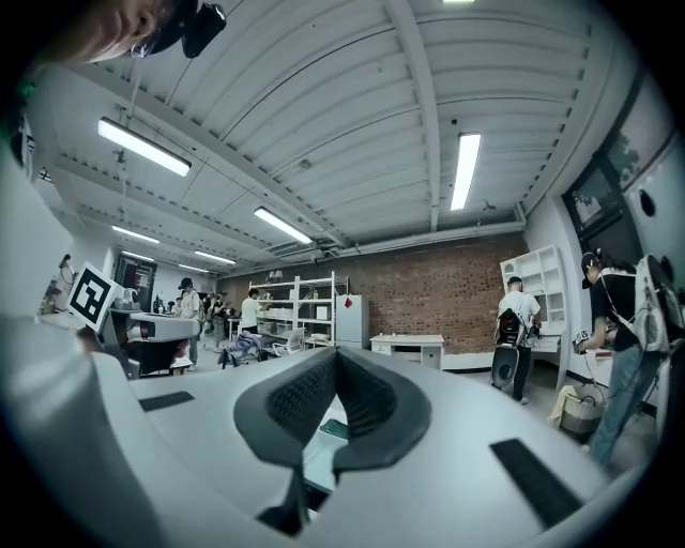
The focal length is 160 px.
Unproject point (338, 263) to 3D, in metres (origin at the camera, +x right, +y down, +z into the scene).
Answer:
(-0.026, -0.166, 4.087)

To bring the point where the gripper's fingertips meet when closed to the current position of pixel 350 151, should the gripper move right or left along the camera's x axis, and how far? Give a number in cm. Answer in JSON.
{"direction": "right", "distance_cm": 12.9}

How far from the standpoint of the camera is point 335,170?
1880 mm

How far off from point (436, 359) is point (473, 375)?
2.707 feet

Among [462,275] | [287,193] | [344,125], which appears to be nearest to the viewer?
[344,125]

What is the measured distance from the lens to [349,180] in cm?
204.4

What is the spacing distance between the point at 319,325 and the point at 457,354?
3077mm

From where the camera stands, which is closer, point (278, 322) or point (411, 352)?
point (411, 352)

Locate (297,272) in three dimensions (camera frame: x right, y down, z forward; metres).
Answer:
(-1.269, 0.060, 4.724)

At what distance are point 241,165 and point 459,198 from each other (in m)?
2.724

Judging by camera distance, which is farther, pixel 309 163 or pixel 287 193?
pixel 287 193

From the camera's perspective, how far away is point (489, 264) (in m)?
2.500

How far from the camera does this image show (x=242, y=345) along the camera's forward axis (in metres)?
2.011

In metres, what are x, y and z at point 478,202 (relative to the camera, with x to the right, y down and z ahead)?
(2.413, -1.172, 2.183)

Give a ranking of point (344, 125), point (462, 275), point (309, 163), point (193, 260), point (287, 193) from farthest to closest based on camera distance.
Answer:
point (193, 260)
point (462, 275)
point (287, 193)
point (309, 163)
point (344, 125)

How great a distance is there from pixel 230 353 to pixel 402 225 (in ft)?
12.333

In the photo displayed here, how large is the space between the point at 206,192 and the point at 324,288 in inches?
127.43

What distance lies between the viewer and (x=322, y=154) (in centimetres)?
164.5

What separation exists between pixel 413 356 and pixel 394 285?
4.896 ft

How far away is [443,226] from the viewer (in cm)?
304.8

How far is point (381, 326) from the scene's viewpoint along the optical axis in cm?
327.2

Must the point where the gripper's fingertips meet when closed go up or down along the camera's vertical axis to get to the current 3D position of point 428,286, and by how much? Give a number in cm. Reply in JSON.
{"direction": "down", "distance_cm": 26.6}

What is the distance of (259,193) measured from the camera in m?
2.229

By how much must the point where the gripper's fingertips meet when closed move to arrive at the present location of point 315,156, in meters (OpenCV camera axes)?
(-0.281, -1.391, 1.566)

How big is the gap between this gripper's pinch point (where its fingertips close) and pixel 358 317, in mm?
2945

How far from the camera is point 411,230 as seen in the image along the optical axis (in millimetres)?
3332
